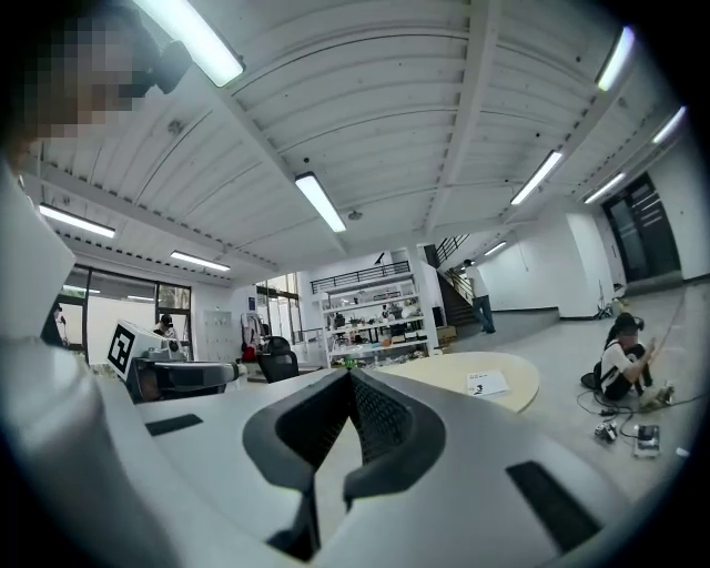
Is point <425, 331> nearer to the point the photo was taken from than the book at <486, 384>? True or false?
False.

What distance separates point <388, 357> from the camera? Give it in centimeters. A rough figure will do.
326 centimeters.

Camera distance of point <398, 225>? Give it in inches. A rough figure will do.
131 inches.

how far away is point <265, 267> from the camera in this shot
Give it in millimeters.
3872 millimeters.

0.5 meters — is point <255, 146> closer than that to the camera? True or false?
False.

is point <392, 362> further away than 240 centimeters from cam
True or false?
True.

